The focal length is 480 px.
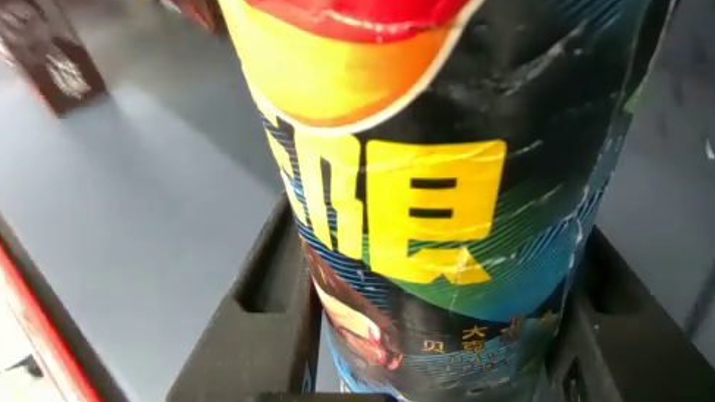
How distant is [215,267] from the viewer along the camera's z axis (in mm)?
285

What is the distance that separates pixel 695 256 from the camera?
0.836 ft

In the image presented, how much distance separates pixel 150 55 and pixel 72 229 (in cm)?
20.4

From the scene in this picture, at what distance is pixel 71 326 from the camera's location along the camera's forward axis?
0.906ft

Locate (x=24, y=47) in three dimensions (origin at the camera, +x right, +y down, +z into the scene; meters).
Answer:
(-0.221, -0.102, 0.331)

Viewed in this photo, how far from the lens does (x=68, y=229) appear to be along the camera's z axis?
1.048ft

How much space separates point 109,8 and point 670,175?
0.541 m

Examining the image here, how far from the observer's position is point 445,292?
0.071 meters

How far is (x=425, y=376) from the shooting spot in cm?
8.9

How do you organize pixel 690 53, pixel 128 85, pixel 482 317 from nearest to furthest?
pixel 482 317, pixel 690 53, pixel 128 85

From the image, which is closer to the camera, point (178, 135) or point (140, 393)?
point (140, 393)

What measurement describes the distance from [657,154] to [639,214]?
40mm

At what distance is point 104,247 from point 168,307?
6.9 cm

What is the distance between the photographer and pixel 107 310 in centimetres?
27.4

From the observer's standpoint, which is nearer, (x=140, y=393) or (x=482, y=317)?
(x=482, y=317)

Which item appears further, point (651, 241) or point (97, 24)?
point (97, 24)

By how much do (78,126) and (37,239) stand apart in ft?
0.381

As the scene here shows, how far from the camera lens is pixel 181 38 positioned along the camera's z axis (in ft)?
1.524

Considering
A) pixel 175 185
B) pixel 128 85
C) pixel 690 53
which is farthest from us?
pixel 128 85

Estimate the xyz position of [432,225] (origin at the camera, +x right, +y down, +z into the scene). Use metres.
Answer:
(0.010, 0.003, 0.062)

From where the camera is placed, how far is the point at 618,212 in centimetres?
28.0

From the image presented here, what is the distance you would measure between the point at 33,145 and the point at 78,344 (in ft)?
0.642

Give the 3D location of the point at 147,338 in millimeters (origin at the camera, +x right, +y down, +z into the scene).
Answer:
(-108, 71, 259)
